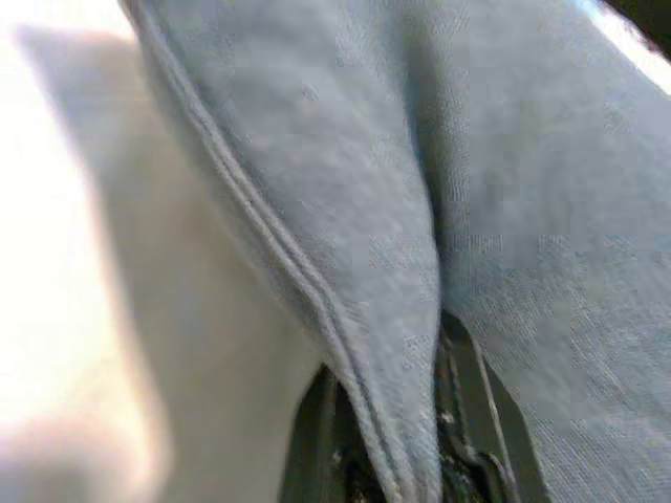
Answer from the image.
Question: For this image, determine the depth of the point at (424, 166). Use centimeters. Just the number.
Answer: 11.0

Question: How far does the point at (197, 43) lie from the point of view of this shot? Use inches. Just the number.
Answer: 3.9

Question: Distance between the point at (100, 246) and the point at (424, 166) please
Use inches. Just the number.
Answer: 5.6

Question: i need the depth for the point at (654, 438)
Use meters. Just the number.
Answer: 0.083

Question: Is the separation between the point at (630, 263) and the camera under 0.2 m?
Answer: yes

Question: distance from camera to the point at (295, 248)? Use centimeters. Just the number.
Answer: 7.5

